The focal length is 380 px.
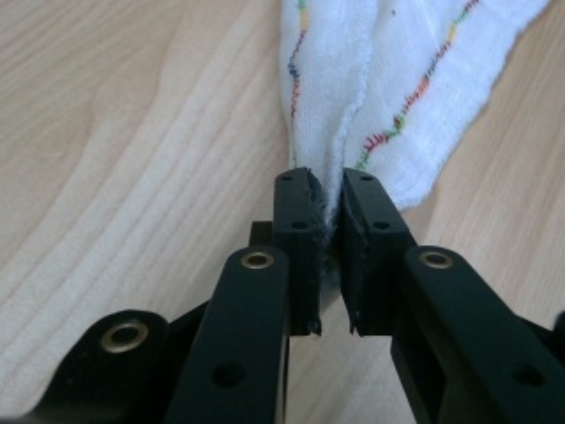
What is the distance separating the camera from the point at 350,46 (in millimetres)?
144

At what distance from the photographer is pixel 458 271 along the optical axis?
0.072 m

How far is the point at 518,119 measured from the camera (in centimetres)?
16.1

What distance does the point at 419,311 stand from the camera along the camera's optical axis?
69mm

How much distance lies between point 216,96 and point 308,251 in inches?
3.90

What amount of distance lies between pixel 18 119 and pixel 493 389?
17.4cm

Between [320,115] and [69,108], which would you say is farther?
[69,108]

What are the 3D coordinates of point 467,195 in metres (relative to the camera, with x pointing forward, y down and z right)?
(0.145, -0.006, 0.071)

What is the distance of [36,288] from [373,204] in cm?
10.9

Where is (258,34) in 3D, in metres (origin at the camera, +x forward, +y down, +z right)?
(0.173, -0.080, -0.011)

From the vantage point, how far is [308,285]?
0.279 feet

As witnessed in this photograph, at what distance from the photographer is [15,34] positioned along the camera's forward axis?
6.57 inches

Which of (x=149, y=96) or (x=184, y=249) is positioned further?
(x=149, y=96)

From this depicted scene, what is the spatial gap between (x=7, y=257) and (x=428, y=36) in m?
0.188

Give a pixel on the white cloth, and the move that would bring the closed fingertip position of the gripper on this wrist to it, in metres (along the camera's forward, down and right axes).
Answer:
(382, 80), offset (0.049, -0.058, 0.028)

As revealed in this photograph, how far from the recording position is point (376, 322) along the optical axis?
87 millimetres

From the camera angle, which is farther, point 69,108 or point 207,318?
point 69,108

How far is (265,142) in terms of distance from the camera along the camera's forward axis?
5.93 inches
